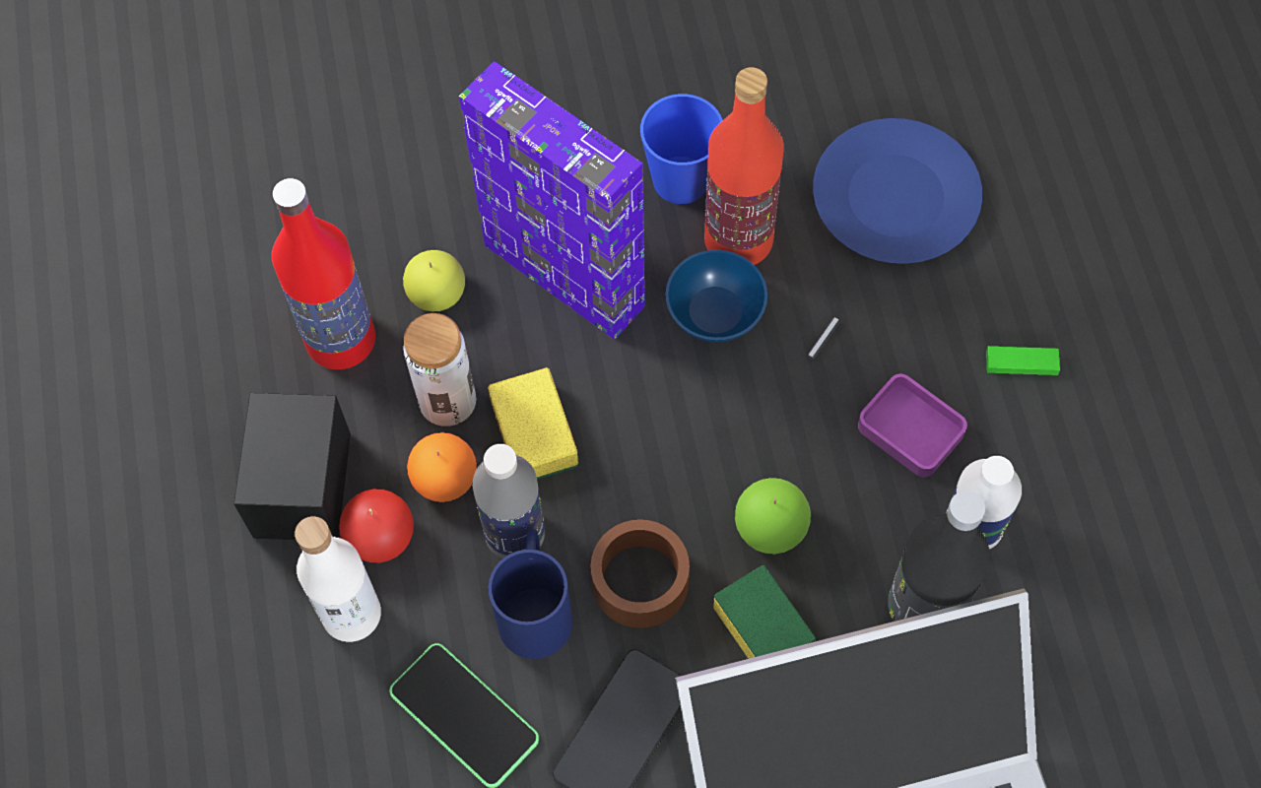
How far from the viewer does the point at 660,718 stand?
1787 mm

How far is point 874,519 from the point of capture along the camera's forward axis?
187.9 centimetres

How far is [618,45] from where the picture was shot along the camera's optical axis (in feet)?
6.99

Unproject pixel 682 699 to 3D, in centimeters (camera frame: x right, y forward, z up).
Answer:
(4.6, 163.8, -27.3)

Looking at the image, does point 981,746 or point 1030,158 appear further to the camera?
point 1030,158

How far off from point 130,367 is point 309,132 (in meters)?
0.34

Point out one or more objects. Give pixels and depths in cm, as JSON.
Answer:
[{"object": "mug", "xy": [531, 599], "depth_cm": 184.4}]

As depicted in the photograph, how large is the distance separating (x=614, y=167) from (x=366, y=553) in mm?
456

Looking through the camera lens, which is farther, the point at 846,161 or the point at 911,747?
the point at 846,161

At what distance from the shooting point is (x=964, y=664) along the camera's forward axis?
168.4 cm

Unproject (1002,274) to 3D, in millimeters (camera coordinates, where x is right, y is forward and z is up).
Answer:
(405, 1997, 130)

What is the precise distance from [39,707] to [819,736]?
0.77 meters

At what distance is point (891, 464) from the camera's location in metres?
1.91

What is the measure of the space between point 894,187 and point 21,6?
104.6 centimetres

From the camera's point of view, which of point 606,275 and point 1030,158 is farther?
point 1030,158

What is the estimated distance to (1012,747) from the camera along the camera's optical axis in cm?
174.7

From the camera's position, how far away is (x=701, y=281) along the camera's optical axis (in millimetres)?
1987

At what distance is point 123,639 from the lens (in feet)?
6.02
